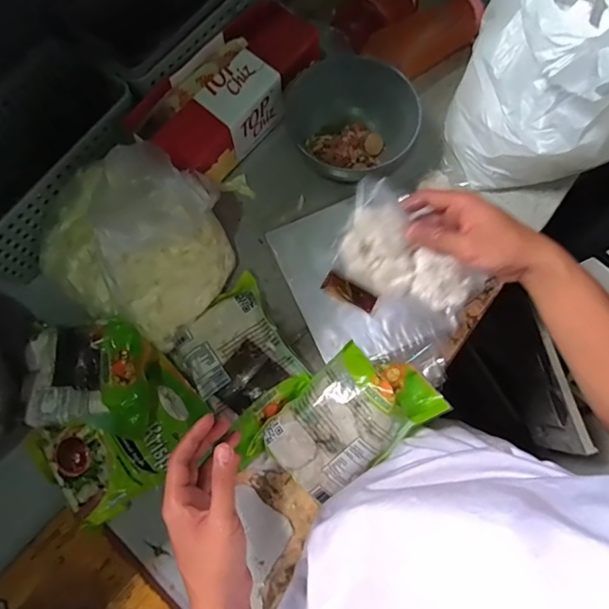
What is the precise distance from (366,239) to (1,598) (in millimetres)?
527

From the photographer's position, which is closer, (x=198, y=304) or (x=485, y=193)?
(x=198, y=304)

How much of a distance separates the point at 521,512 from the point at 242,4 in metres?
0.630

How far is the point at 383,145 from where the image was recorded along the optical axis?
59.7 cm

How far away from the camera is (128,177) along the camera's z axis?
17.43 inches

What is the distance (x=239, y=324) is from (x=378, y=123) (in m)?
0.316

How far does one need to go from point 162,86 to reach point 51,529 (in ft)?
1.708

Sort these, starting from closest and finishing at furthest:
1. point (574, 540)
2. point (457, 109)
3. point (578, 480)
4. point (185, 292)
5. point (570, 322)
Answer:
point (574, 540), point (578, 480), point (570, 322), point (185, 292), point (457, 109)

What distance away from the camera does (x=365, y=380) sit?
0.469 metres

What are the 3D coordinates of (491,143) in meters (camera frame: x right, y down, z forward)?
(0.227, -0.195, 0.549)

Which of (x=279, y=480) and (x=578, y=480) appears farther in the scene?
(x=279, y=480)

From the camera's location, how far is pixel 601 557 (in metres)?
0.213

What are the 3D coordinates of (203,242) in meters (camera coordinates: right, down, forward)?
(-0.117, -0.071, 0.523)

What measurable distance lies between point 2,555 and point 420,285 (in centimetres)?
57.3

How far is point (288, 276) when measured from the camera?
1.857 ft

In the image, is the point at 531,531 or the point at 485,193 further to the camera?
the point at 485,193

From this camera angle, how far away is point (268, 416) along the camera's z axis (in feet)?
1.671

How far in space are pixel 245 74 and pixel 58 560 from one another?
59.3 centimetres

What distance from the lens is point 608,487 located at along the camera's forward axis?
27.3 cm

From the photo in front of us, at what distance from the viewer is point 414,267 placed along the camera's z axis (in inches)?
16.17

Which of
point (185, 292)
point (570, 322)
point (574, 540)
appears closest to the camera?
point (574, 540)

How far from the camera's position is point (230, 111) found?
0.540 meters

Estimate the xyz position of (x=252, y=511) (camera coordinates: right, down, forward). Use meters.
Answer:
(-0.058, 0.232, 0.508)
